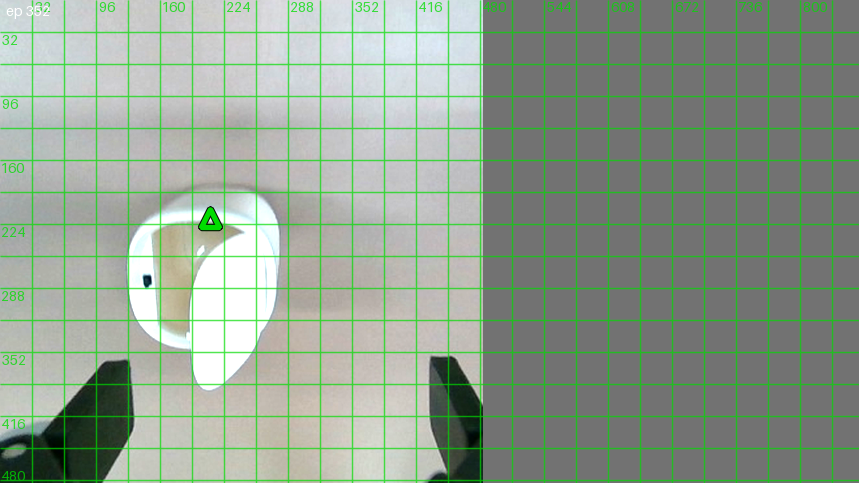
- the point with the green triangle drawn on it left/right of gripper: left
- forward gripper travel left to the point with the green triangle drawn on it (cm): 28.5
